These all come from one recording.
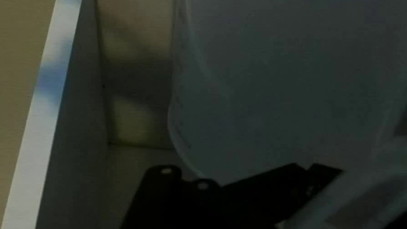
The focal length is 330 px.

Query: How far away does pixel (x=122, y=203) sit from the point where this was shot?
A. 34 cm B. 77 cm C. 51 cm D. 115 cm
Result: C.
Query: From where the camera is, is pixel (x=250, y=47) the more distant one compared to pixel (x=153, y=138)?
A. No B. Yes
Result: A.
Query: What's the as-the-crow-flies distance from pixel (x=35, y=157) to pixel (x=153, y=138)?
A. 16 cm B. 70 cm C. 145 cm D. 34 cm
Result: D.
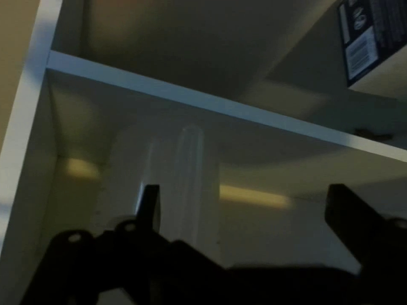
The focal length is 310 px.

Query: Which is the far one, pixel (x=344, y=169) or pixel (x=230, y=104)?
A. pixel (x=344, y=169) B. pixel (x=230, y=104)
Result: A.
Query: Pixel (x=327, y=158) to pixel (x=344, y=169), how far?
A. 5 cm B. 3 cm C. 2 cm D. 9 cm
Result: A.
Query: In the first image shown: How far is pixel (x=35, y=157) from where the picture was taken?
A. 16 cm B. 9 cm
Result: A.
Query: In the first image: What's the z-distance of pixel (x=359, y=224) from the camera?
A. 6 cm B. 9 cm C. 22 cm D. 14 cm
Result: B.
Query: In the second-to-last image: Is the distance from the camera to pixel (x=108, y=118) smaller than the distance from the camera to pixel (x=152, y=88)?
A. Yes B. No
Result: B.
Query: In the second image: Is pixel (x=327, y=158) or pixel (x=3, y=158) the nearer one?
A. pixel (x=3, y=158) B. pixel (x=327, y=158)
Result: A.
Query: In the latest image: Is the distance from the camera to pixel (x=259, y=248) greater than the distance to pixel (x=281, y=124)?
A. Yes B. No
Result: A.
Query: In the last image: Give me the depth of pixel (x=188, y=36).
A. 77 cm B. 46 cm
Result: B.
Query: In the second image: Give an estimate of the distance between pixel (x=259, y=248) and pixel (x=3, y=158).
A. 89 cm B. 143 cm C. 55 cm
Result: C.
